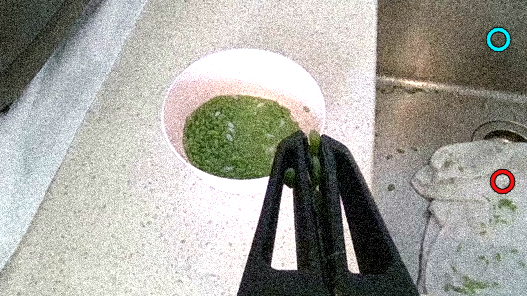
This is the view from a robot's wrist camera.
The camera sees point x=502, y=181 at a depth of 52.9 cm.
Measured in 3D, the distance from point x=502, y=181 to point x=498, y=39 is 19.0 cm.
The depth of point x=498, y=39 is 55.0 cm.
